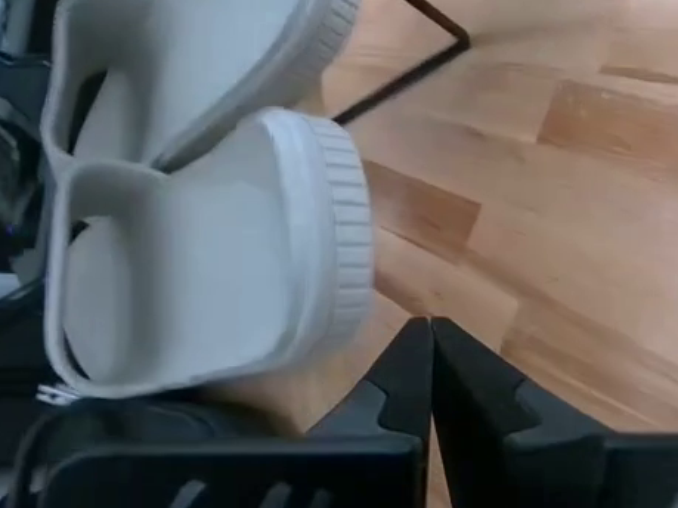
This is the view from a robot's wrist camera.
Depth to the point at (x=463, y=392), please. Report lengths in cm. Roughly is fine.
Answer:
7 cm
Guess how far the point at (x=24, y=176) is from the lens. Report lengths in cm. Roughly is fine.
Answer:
99 cm
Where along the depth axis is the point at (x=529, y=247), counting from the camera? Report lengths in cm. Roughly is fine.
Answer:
27 cm
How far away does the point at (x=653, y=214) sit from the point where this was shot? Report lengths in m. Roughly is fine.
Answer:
0.22 m
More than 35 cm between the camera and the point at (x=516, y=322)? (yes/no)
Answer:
no
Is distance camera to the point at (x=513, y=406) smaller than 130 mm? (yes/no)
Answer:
yes
